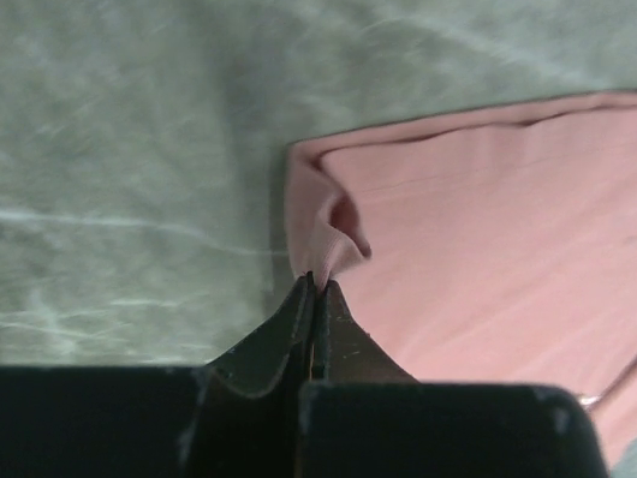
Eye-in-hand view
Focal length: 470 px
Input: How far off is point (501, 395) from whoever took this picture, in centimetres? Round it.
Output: Approx. 3 centimetres
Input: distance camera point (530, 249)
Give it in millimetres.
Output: Approx. 231 millimetres
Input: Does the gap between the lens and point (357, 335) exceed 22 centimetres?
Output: No
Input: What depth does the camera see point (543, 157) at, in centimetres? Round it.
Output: Approx. 19 centimetres
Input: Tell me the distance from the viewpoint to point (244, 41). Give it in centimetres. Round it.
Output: Approx. 14 centimetres
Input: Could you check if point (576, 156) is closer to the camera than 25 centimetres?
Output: Yes
